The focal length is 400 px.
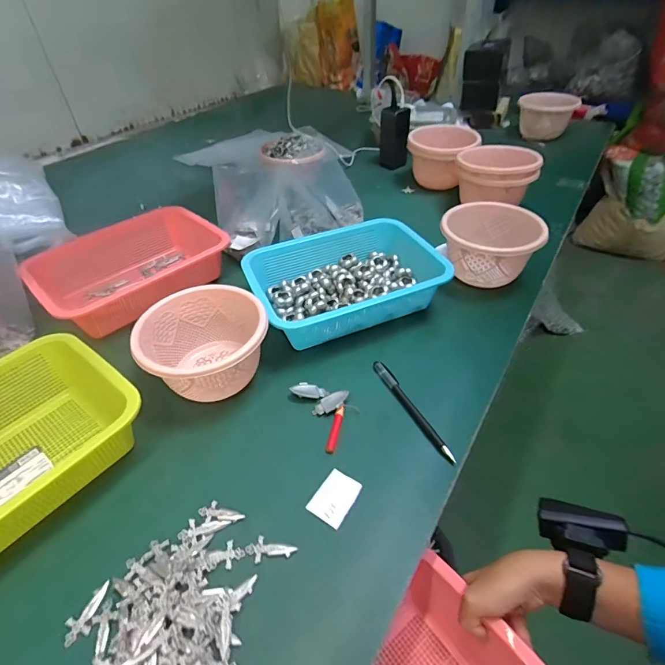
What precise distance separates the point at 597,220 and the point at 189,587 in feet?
7.097

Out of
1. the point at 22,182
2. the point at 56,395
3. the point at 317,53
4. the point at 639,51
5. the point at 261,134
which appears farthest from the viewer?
the point at 317,53

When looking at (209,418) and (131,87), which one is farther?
(131,87)

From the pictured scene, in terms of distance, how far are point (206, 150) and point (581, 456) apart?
1.406m

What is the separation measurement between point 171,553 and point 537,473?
1265mm

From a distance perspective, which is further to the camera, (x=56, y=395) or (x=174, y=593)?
(x=56, y=395)

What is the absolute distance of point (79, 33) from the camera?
1.626 meters

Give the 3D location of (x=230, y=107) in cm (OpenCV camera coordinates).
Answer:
(-30.4, -66.9, 119.0)

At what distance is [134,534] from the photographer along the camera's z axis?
41.9 centimetres

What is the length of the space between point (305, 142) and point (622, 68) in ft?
5.038

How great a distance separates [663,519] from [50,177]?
191.6 cm

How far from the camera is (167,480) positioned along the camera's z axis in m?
0.439

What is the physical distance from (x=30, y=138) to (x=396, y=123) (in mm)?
1649

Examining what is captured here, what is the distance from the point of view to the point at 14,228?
0.735 metres

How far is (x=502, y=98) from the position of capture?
1115 mm

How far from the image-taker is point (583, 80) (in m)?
1.684

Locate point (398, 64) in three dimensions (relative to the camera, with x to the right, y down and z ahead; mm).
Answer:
(351, -1423, 2127)

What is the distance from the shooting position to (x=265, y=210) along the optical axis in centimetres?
71.2

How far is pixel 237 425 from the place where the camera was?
1.526ft

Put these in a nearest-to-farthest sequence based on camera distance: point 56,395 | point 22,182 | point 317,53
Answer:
point 56,395, point 22,182, point 317,53

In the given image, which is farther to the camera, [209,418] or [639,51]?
[639,51]

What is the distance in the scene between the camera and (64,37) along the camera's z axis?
1.604 m

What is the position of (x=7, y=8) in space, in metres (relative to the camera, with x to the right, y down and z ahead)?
(-1.183, -1.179, 1.460)
